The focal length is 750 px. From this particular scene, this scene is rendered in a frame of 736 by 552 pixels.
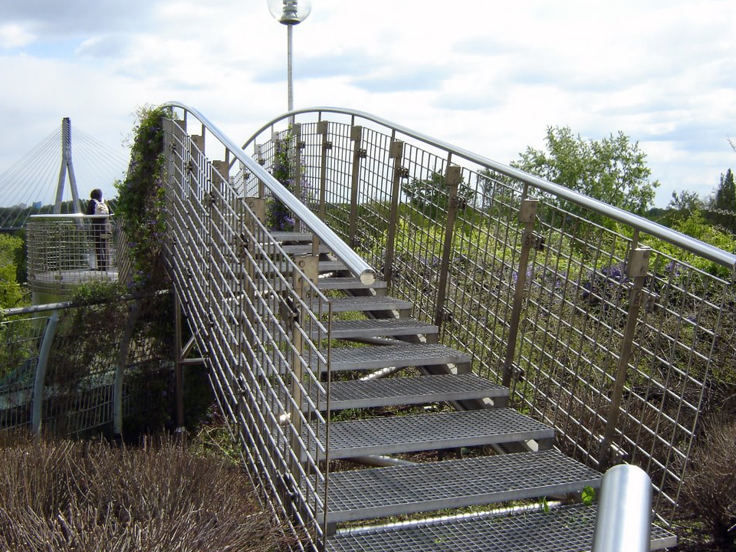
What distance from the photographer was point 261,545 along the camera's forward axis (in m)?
3.04

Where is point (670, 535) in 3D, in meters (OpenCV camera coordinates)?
(1.38, 1.18, 3.43)

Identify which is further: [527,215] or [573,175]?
[573,175]

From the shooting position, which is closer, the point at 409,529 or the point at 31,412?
the point at 409,529

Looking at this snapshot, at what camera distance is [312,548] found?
3262 millimetres

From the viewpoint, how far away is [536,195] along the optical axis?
4567 mm

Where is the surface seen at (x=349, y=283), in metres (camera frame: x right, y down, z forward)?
(-0.14, 0.05, 5.72)

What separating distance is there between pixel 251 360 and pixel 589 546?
6.31 ft

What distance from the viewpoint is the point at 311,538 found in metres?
3.18

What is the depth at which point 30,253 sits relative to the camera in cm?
1122

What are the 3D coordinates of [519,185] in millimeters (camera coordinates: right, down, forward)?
(951, -571, 4735)

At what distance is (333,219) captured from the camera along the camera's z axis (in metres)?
6.83

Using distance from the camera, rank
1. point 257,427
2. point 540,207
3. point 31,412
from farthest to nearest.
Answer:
point 31,412
point 540,207
point 257,427

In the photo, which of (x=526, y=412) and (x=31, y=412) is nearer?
(x=526, y=412)

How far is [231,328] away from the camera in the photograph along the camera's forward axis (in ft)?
14.7

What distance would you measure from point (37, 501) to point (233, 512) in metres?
0.82

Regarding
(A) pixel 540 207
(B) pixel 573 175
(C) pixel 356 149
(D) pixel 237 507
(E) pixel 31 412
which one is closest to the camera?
(D) pixel 237 507

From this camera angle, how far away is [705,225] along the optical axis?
1557 centimetres

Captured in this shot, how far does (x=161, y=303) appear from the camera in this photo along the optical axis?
314 inches

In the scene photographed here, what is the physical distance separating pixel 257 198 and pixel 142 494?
162 cm

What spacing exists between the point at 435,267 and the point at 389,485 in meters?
2.12

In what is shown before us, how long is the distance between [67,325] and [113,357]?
1.98 ft

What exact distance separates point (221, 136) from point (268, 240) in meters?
1.75
